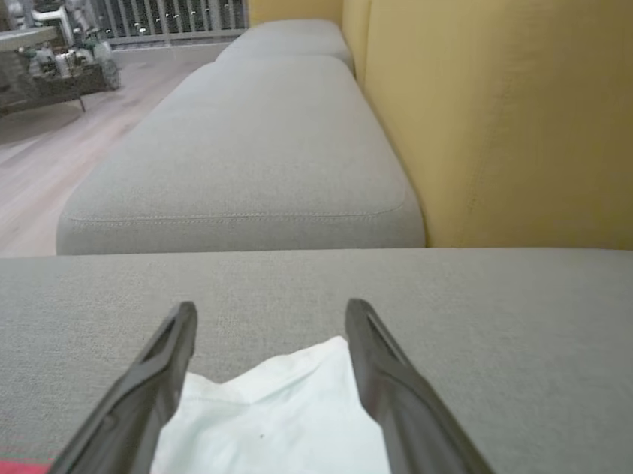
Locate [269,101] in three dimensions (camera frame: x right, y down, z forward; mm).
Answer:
(-106, -301, 858)

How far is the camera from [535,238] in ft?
1.699

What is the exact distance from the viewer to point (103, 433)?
0.060 m

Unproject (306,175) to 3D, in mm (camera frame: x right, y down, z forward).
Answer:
(-16, -90, 563)

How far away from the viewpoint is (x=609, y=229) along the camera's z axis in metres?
0.511

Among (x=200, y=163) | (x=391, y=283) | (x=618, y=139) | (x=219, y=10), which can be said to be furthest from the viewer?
(x=219, y=10)

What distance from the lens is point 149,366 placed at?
3.10 inches

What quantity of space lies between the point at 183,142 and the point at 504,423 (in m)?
0.613

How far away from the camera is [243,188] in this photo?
21.15 inches

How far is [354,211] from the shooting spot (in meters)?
0.530

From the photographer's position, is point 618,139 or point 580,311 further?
point 618,139

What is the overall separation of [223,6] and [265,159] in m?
3.571

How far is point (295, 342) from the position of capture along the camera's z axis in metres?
0.259

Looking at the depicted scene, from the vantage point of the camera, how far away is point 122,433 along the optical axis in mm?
62

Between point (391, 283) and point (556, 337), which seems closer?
point (556, 337)

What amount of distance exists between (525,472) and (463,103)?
422 mm

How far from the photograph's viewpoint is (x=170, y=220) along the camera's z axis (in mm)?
508

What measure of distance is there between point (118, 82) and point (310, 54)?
6.464 feet

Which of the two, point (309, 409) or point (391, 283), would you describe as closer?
point (309, 409)

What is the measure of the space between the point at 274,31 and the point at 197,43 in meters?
1.841

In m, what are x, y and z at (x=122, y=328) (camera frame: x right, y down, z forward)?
(-0.151, 0.070, 0.266)

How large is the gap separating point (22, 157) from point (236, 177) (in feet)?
5.485

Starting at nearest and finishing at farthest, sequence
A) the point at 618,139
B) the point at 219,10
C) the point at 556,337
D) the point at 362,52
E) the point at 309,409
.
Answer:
the point at 309,409, the point at 556,337, the point at 618,139, the point at 362,52, the point at 219,10
